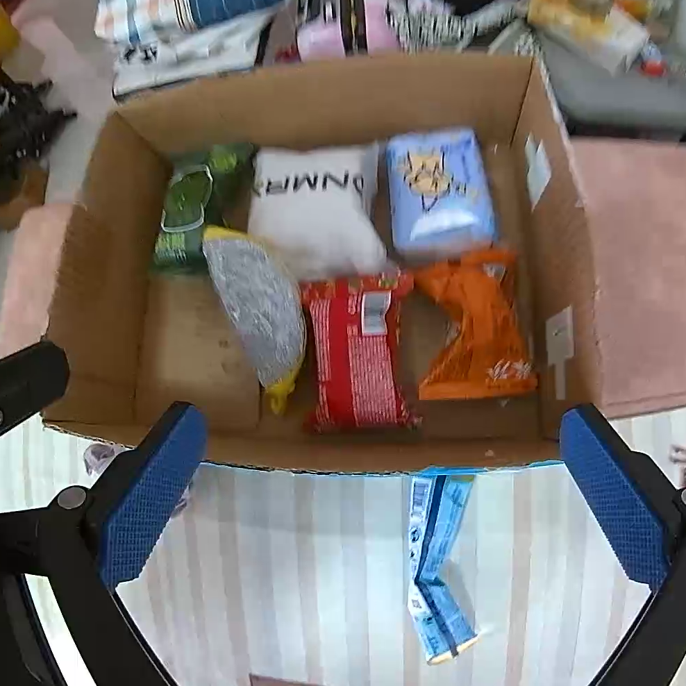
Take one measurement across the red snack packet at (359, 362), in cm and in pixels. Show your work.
Physical span ~ 10.1 cm
Opposite edges: (356, 276), (362, 428)
Span in pixels = sqrt((362 - 356)**2 + (428 - 276)**2) = 152 px
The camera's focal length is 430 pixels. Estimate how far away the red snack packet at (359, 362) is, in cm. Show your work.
Depth = focal length * physical span / span in pixels = 430 * 10.1 / 152 = 28.6 cm
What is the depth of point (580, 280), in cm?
22.1
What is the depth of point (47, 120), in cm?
130.3
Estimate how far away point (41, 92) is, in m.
1.484
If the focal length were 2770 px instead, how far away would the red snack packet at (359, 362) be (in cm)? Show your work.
Depth = focal length * physical span / span in pixels = 2770 * 10.1 / 152 = 184.1 cm
